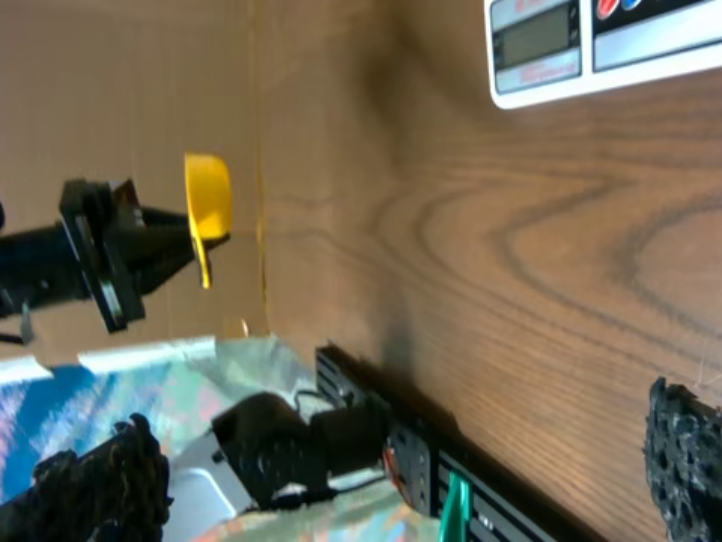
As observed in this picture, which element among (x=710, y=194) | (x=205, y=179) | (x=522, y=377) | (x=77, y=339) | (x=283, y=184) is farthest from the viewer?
(x=77, y=339)

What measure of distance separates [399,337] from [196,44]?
27.39 inches

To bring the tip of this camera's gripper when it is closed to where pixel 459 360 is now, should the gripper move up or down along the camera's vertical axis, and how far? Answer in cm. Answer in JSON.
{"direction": "down", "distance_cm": 3.7}

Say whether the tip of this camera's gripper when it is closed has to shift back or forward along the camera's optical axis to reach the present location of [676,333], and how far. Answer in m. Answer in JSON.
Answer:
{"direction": "forward", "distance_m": 0.125}

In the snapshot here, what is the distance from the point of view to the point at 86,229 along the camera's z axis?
0.322 m

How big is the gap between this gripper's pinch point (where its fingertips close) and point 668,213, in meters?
0.196

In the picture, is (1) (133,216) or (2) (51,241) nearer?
(2) (51,241)

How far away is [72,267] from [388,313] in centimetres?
27.7

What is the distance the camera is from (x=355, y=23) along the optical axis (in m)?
0.510

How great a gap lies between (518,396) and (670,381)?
0.373 ft

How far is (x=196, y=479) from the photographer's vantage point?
1.250ft

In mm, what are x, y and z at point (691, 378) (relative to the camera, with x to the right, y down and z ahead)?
(152, 49, 215)

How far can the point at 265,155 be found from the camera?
3.000 ft

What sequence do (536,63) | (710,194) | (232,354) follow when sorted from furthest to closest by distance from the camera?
(232,354) → (536,63) → (710,194)

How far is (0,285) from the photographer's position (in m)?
0.317

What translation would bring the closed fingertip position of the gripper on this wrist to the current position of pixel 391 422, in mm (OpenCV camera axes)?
(24, 103, 348)

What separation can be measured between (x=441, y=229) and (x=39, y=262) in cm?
28.3

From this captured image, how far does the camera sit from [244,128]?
0.928 m

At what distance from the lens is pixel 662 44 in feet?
0.654

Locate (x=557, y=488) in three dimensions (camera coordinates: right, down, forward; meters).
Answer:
(0.123, 0.136, 0.299)

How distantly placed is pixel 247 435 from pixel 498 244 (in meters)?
0.248

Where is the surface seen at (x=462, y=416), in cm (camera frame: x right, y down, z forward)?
(8.2, 11.7, 39.0)

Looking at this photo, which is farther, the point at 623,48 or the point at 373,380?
the point at 373,380

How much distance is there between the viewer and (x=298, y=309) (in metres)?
0.795

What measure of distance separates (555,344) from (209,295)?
2.567ft

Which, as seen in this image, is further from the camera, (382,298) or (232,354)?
(232,354)

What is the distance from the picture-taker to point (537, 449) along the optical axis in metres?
0.312
